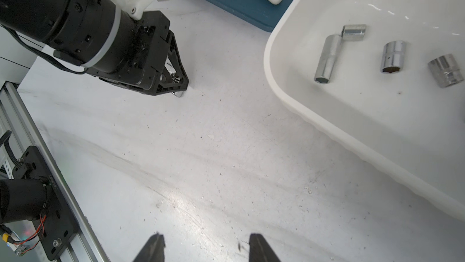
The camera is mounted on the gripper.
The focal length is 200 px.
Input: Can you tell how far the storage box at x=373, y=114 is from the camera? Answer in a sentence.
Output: It's about 204 millimeters away.
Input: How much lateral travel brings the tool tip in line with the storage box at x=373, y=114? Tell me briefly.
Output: Probably 171 millimeters to the right.
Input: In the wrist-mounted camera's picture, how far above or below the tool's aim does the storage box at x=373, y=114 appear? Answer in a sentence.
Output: Offset is 12 millimeters up.
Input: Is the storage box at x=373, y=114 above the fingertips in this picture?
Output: Yes.
